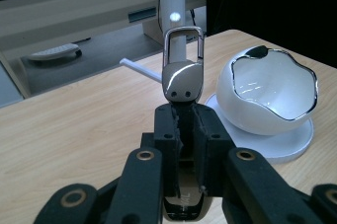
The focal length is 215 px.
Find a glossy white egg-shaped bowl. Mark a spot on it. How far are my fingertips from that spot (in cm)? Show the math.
Where the fingertips would meet: pixel (179, 123), depth ≈ 11.4 cm
Glossy white egg-shaped bowl: pixel (270, 98), depth ≈ 34.9 cm
Forward = object depth − fingertip depth = 34.9 − 11.4 = 23.5 cm
Right of the fingertips ≈ 16.8 cm
Down from the fingertips ≈ -2.6 cm
Distance = √(forward² + right² + down²) = √(23.5² + 16.8² + (-2.6)²) = 29.0 cm
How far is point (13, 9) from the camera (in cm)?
111.0
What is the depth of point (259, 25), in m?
1.091
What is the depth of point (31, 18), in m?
1.169
